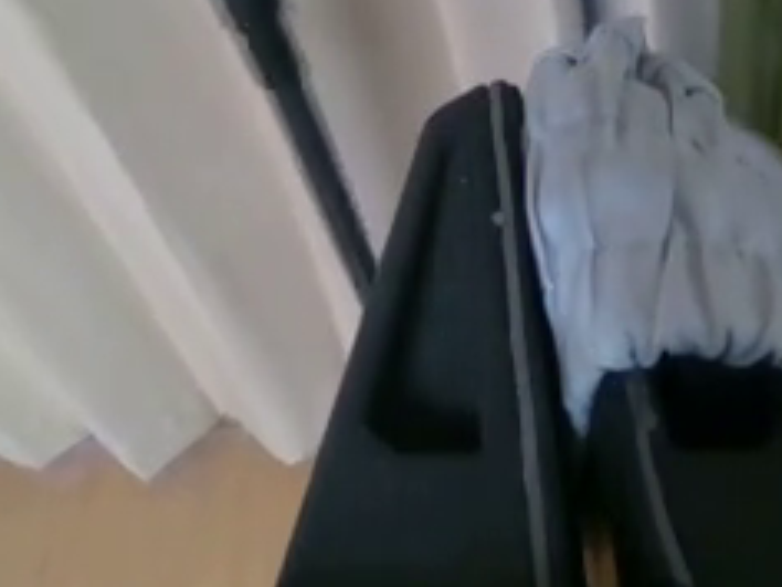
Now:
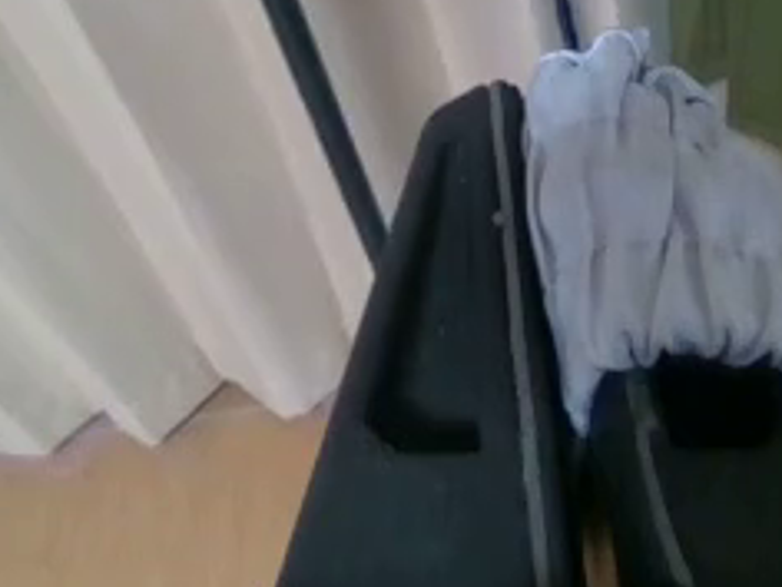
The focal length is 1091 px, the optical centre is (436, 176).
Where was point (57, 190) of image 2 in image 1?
[55, 217]
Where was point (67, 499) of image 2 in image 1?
[63, 506]
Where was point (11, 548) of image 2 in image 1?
[5, 554]
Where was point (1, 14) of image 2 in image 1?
out of view
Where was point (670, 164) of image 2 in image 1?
on the gripper
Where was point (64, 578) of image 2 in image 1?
out of view
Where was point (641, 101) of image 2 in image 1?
on the gripper
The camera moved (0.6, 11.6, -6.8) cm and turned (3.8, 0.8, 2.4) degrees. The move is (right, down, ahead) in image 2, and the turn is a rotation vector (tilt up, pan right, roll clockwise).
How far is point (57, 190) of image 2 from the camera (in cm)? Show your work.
Match in image 1: (55, 217)
Lens distortion: small
With the camera's turn undone = (55, 217) rotated by (-3.8, -0.8, -2.4) degrees = (39, 307)
Disparity in y = 307 − 190 = 117 px
Pixels from centre = 307 − 176 = 131 px
Depth = (focal length × move down − pixels from centre × move ahead) / disparity = (1091 × 11.6 − 131 × (-6.8)) / 117 = (12655.6 − (-890.8)) / 117 = 13546.4 / 117 = 115.8 cm
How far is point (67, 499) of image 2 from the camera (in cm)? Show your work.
Match in image 1: (63, 506)
Lens distortion: small
With the camera's turn undone = (63, 506) rotated by (-3.8, -0.8, -2.4) degrees = (53, 605)
Disparity in y = 605 − 499 = 106 px
Pixels from centre = 605 − 176 = 429 px
Depth = (focal length × move down − pixels from centre × move ahead) / disparity = (1091 × 11.6 − 429 × (-6.8)) / 106 = (12655.6 − (-2917.2)) / 106 = 15572.8 / 106 = 146.9 cm
